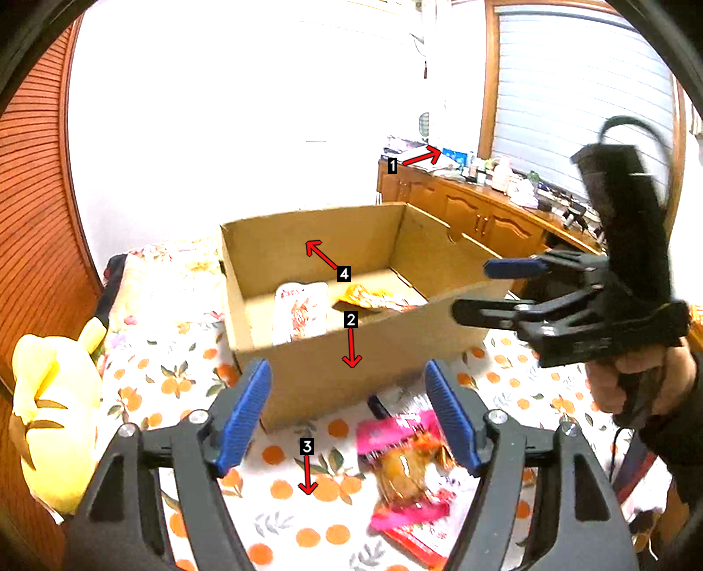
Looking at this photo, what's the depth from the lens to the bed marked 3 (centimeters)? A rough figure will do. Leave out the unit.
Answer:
18
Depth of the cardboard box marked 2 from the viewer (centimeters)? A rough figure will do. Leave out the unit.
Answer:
21
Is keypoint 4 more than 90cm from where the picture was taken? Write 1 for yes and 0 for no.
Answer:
0
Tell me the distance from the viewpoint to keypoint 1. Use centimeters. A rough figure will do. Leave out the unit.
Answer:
182
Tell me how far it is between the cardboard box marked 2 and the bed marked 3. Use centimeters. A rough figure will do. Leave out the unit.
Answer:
12
